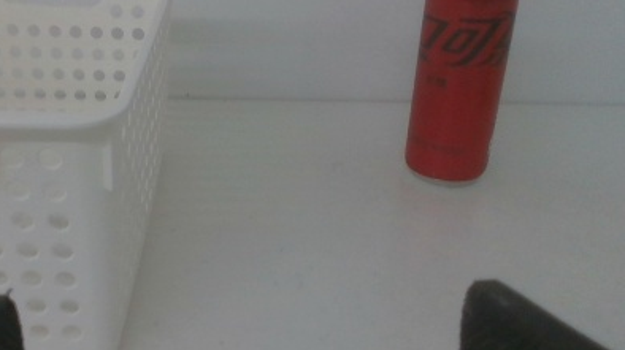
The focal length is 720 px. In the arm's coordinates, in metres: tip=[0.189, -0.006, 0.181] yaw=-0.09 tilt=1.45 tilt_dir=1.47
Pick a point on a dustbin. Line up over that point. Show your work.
Dustbin: at (108, 173)
Spot straight below the gripper: below the image
Gap right in the image ≈ -0.046 m
Gap up in the image ≈ 0.158 m
Image right, in the arm's axes = (cos(yaw), sin(yaw)) = (cos(-0.09), sin(-0.09)) = (0.996, -0.090)
Image up, in the arm's axes = (-sin(yaw), cos(yaw)) = (0.090, 0.996)
Move = gap right * image right + gap up * image up = -0.046 * (0.996, -0.090) + 0.158 * (0.090, 0.996) = (-0.032, 0.162) m
Target = tip + move = (0.189, -0.006) + (-0.032, 0.162) = (0.157, 0.156) m
Distance to move = sqrt((-0.032)^2 + 0.162^2) = 0.165 m
Lined up before the move (within 0.02 m)? 0.165 >= 0.02, so no
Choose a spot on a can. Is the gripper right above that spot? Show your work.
Can: at (465, 68)
Spot straight below the gripper: below the image
Gap right in the image ≈ 0.157 m
Gap up in the image ≈ 0.333 m
Image right, in the arm's axes = (cos(yaw), sin(yaw)) = (cos(-0.09), sin(-0.09)) = (0.996, -0.090)
Image up, in the arm's axes = (-sin(yaw), cos(yaw)) = (0.090, 0.996)
Move = gap right * image right + gap up * image up = 0.157 * (0.996, -0.090) + 0.333 * (0.090, 0.996) = (0.186, 0.318) m
Target = tip + move = (0.189, -0.006) + (0.186, 0.318) = (0.375, 0.312) m
Distance to move = sqrt(0.186^2 + 0.318^2) = 0.368 m
Lined up (within 0.02 m)? 0.368 >= 0.02, so no
